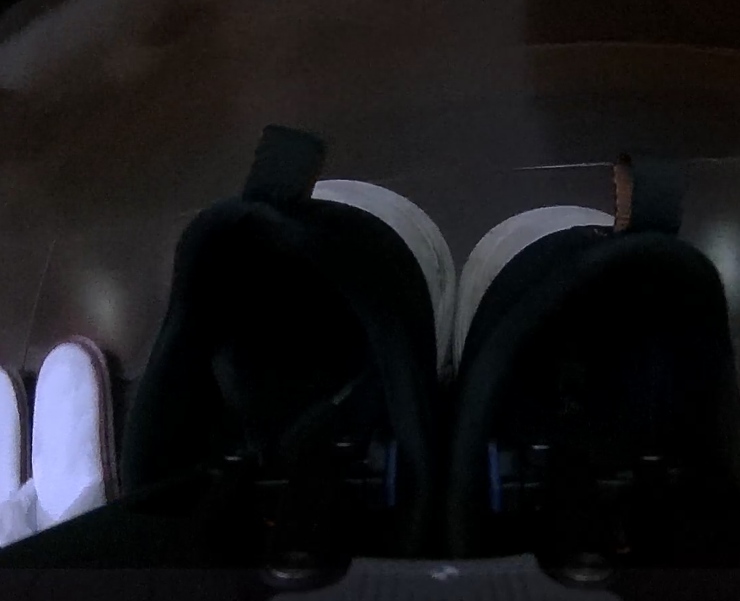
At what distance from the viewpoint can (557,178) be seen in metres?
0.23

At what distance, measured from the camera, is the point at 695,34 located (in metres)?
0.25

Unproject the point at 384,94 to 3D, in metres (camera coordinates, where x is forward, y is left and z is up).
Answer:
(0.281, -0.006, 0.121)

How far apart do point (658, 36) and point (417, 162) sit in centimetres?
18.7

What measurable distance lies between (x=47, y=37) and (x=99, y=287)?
1.517 ft

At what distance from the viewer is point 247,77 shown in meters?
0.32

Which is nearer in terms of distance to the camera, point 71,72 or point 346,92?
point 346,92

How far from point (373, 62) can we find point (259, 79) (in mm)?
80

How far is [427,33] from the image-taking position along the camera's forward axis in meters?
0.29

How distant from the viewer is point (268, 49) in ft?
1.08

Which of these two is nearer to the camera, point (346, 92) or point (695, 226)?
point (695, 226)

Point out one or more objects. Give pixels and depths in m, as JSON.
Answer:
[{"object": "slippers", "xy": [68, 425], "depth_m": 0.248}]

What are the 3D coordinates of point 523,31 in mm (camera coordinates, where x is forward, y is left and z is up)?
(278, -91, 171)

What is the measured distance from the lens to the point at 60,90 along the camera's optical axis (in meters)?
0.40

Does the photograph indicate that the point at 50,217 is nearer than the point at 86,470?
No

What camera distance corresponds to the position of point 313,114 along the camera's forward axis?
289mm

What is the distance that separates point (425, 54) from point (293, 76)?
87 millimetres

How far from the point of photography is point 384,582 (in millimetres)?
55
